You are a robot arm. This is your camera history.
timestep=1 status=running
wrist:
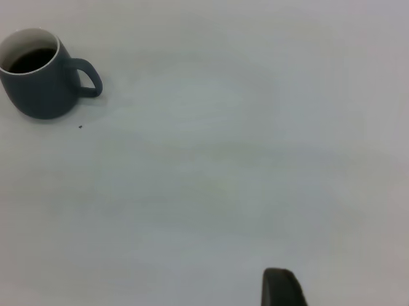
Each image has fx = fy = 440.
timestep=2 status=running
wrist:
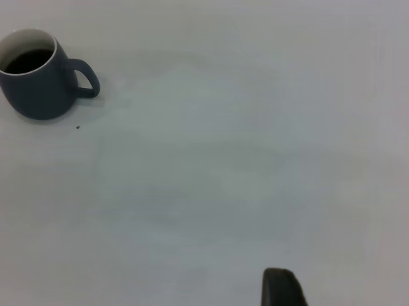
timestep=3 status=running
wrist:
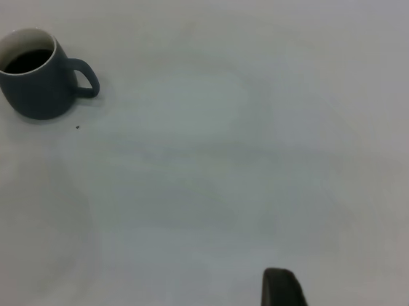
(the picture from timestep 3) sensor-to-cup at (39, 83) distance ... 54.6 centimetres.
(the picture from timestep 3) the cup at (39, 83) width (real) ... 9.3 centimetres.
